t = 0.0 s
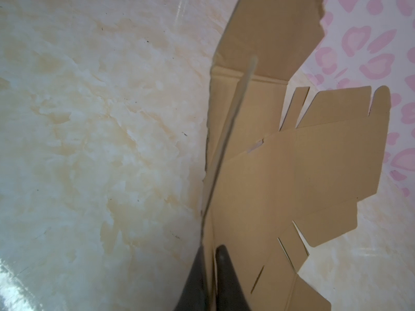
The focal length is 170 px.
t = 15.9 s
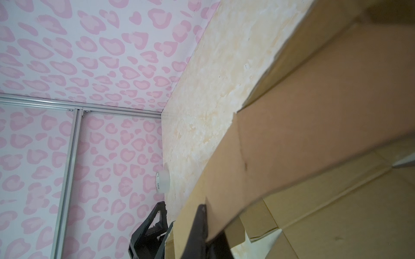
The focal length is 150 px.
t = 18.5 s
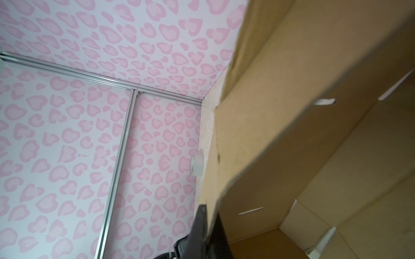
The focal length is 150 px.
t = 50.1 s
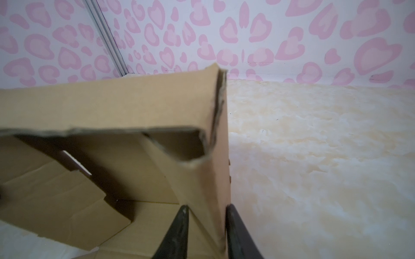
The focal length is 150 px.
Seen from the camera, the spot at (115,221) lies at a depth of 17.2 cm.
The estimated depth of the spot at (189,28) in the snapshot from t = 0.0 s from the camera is 36.5 cm.
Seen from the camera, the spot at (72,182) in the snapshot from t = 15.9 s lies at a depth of 61.3 cm.
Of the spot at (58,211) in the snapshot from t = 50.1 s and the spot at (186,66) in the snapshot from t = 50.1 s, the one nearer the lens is the spot at (58,211) in the snapshot from t = 50.1 s.
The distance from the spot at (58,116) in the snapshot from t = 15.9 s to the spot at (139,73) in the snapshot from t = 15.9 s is 45.9 cm.
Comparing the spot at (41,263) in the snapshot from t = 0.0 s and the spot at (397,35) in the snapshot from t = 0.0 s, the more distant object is the spot at (397,35) in the snapshot from t = 0.0 s.
